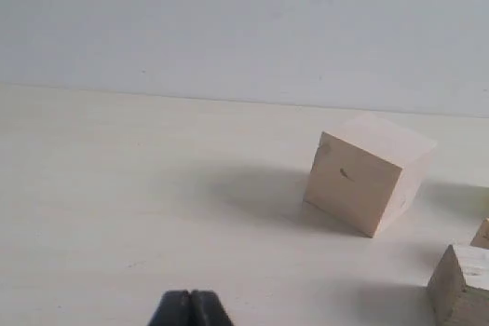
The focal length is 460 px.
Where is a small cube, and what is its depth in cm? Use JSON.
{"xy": [458, 284], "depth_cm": 33.3}
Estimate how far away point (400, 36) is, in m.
0.618
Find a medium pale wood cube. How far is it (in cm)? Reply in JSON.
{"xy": [372, 162], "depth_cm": 40.7}
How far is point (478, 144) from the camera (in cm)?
62.0
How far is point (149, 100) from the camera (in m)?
0.648
